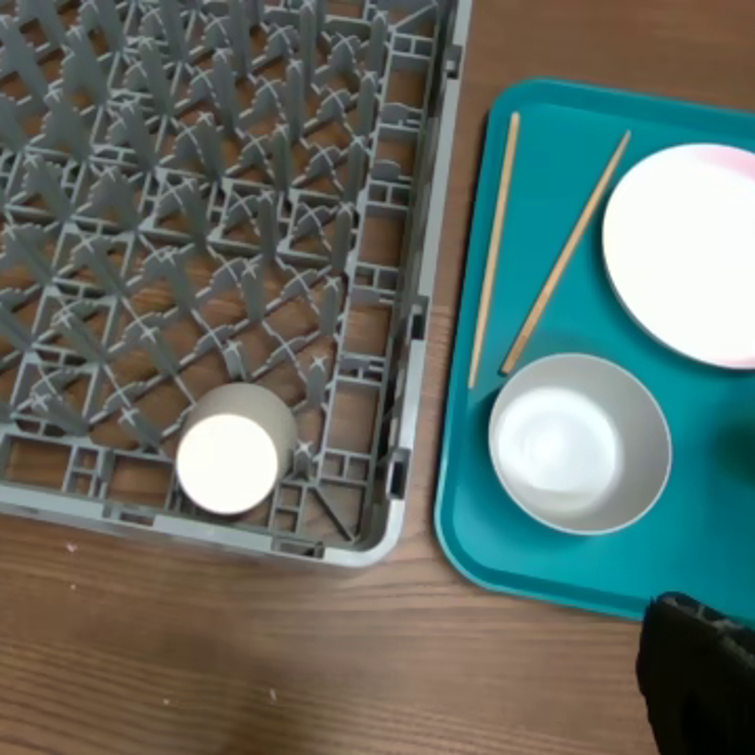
**Could you estimate how far the dish rack at x=42, y=454 is from the fingertips of the gripper?**
~0.42 m

**How far forward, along the gripper's axis, is the cup at x=231, y=462 from the tips of the jaws?**
~0.24 m

**Exercise: find the lateral displacement from the fingertips to the cup at x=231, y=462.**
left 0.05 m

